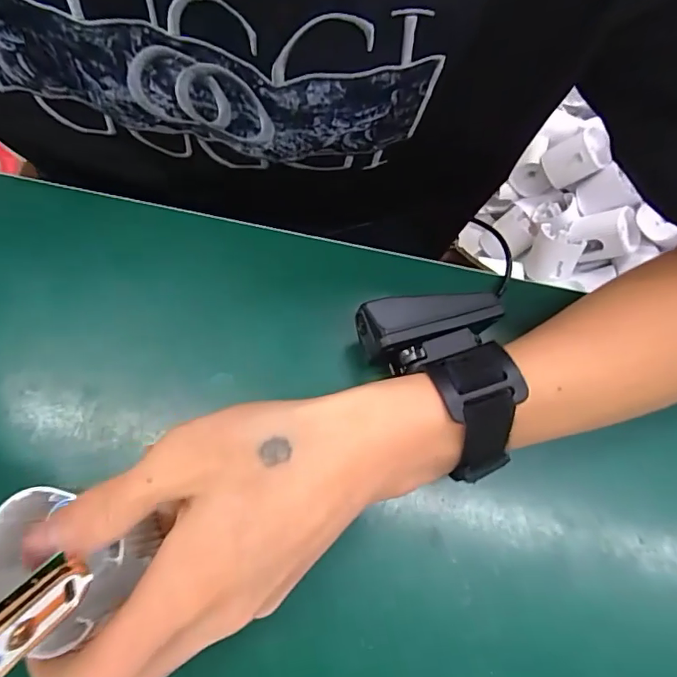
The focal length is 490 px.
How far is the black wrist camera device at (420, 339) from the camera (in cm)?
24.7
